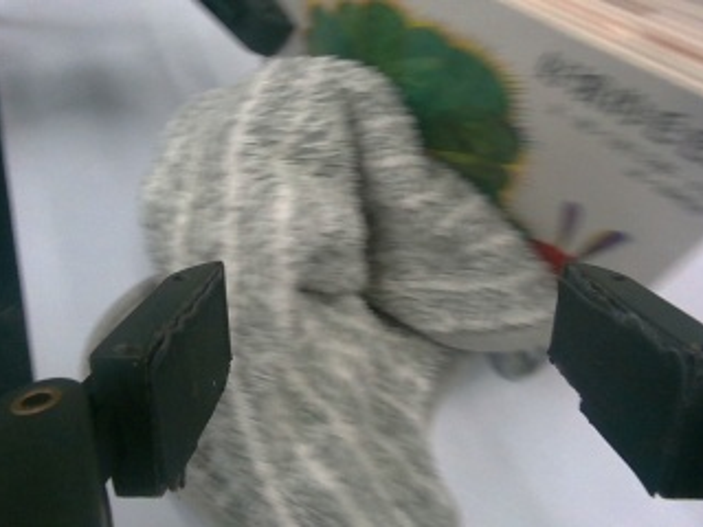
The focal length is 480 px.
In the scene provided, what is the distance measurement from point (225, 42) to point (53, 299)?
0.634ft

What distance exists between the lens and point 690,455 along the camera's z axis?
0.065m

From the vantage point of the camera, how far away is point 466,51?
0.136 m

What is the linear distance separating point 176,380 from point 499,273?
12.0cm

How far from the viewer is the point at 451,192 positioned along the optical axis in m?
0.162

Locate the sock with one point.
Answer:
(348, 306)

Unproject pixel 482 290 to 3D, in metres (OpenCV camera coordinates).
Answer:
(0.045, 0.009, 0.164)

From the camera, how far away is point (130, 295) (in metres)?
0.220

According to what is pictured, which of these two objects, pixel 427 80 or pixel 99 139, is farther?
pixel 99 139

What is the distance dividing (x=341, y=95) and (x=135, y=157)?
0.163 meters

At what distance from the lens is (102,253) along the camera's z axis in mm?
234

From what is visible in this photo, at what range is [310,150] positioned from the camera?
148mm

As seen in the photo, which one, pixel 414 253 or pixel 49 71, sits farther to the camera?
pixel 49 71

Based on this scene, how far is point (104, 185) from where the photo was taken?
0.837 ft

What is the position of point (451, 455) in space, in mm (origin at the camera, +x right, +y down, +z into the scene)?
(38, 74, 183)

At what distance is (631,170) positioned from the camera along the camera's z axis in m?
0.123

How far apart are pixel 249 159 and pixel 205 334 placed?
79 millimetres

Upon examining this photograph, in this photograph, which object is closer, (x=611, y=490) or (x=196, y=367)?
(x=196, y=367)
